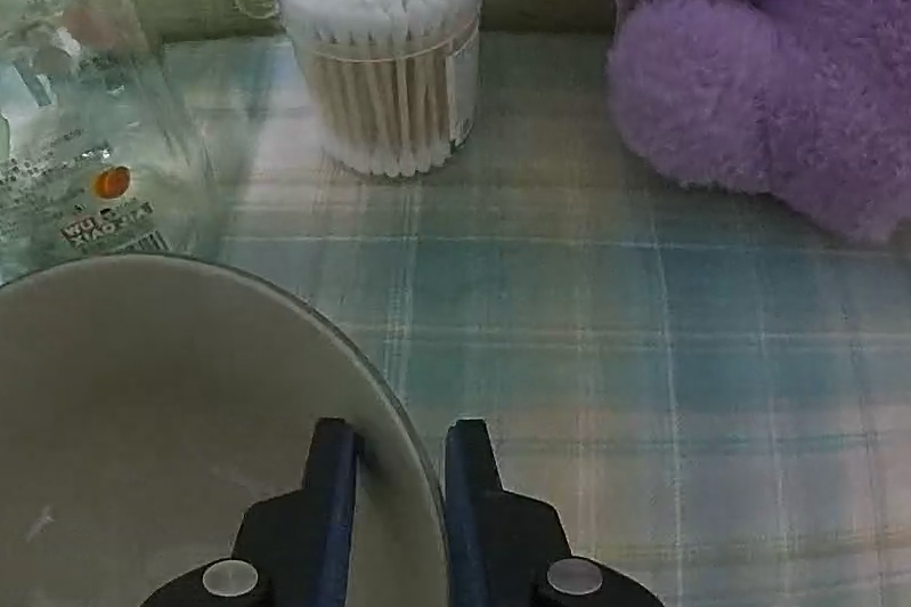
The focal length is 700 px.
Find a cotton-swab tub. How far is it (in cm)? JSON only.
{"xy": [383, 43], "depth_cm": 17.1}
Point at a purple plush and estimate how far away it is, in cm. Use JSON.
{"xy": [870, 21], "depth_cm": 15.2}
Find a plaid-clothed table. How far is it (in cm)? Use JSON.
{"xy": [745, 374], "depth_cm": 17.7}
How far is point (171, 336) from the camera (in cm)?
13.9
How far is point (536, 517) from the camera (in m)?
0.091
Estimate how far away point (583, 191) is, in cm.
21.3
